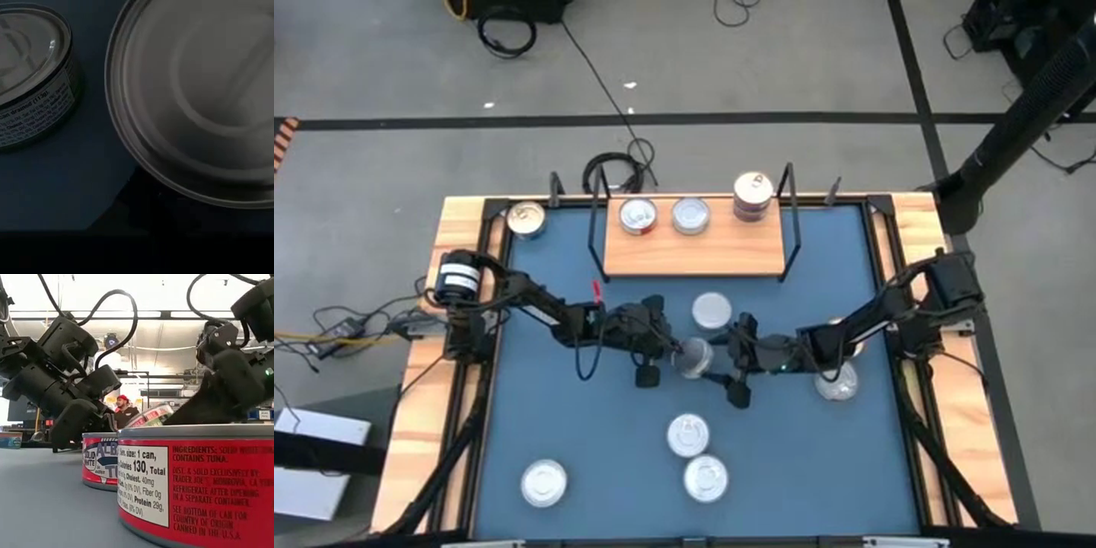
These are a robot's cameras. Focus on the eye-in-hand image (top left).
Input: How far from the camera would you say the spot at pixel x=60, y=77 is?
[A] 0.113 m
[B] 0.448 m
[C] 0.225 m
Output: [A] 0.113 m
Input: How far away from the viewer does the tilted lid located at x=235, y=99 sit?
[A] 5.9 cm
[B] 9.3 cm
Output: [B] 9.3 cm
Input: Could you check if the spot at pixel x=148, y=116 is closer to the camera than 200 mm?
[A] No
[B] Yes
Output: [B] Yes
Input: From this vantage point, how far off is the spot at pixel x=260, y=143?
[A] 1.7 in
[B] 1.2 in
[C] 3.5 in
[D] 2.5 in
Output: [C] 3.5 in
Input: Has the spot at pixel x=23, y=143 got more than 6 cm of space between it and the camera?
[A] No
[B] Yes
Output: [B] Yes
